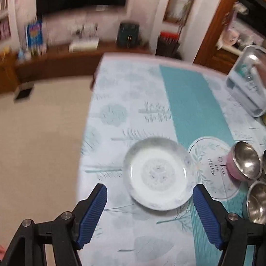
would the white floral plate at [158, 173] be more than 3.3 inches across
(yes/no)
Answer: Yes
